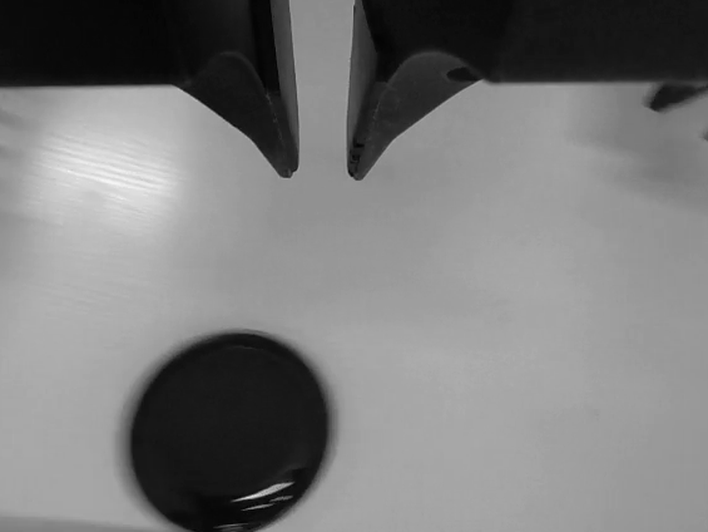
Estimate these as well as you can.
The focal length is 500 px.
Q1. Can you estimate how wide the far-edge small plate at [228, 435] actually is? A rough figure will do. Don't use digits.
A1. fifteen centimetres

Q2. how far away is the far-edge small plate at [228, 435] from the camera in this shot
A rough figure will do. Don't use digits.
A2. thirty-five centimetres

